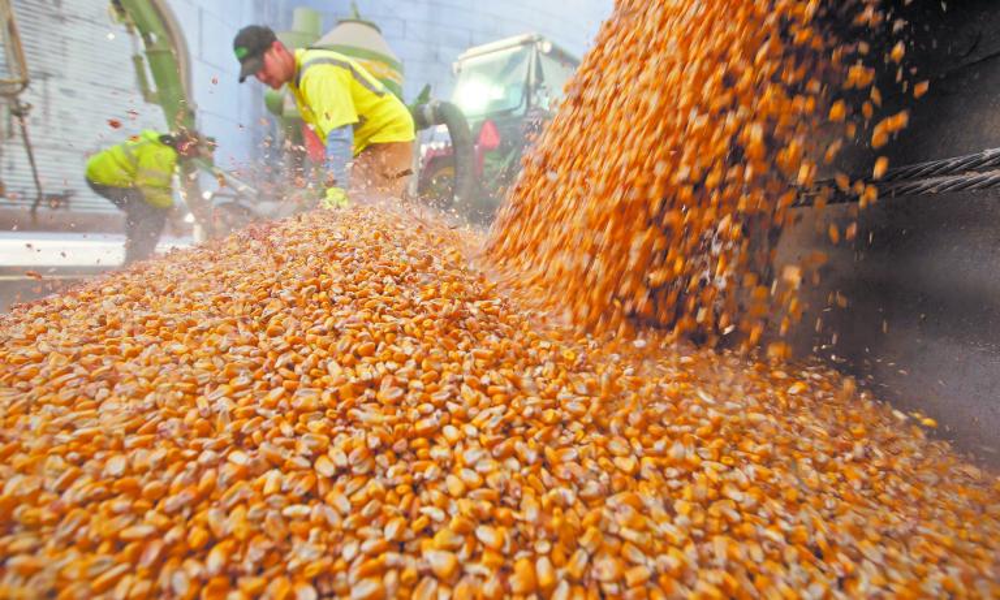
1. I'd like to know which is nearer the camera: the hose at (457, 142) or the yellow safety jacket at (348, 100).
yellow safety jacket
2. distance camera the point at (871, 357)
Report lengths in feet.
4.7
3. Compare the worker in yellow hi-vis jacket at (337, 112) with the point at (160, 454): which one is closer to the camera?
point at (160, 454)
